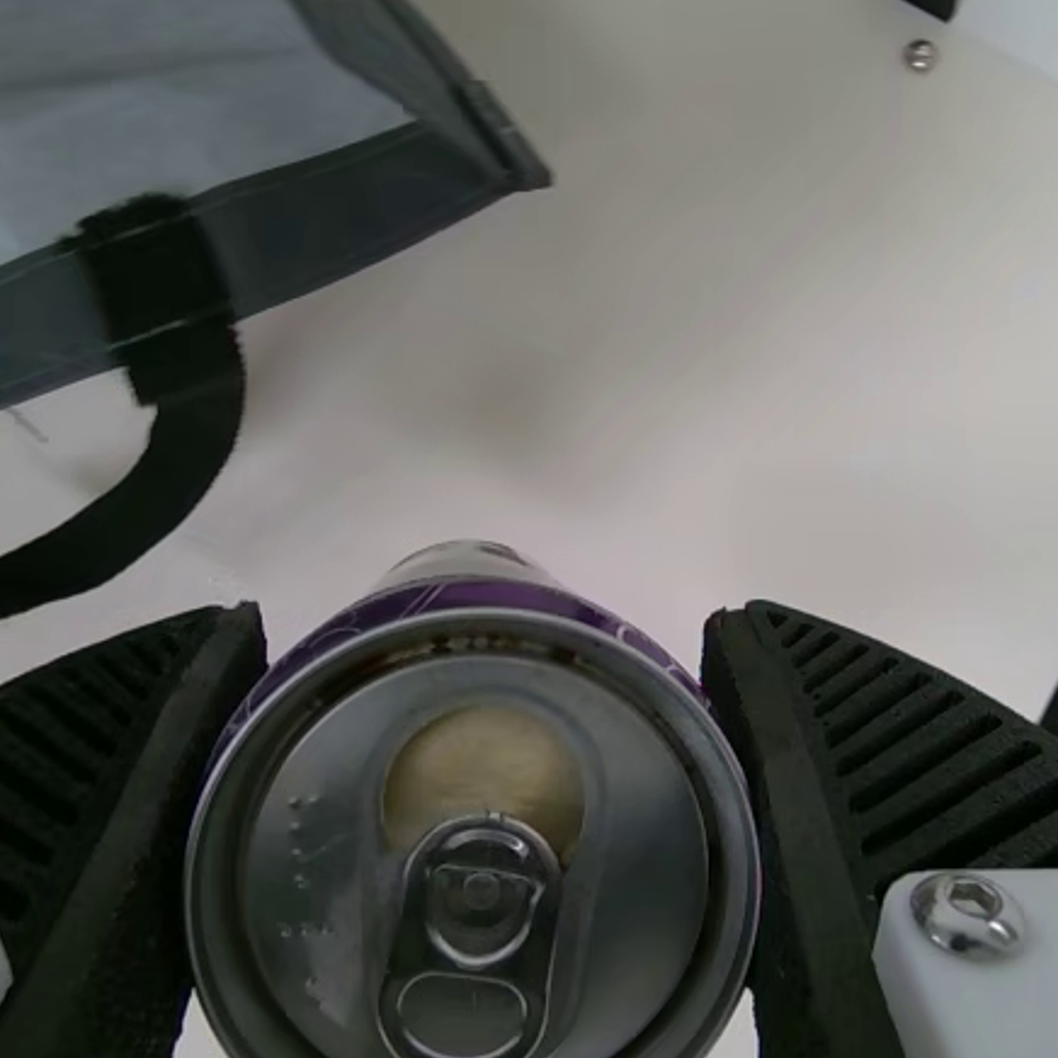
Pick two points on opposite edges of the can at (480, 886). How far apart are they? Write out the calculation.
True size ~ 5.6 cm
Opposite edges: (241, 707), (703, 1053)
Apparent size = sqrt((703 - 241)**2 + (1053 - 707)**2) = 577 px
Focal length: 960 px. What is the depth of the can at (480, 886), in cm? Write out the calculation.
Distance from the camera = focal length * true size / apparent size = 960 * 5.6 / 577 = 9.3 cm
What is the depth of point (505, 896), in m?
0.09
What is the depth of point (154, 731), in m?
0.09
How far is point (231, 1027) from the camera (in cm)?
8.8
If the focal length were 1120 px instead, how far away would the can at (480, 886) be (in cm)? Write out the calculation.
Distance from the camera = focal length * true size / apparent size = 1120 * 5.6 / 577 = 10.9 cm
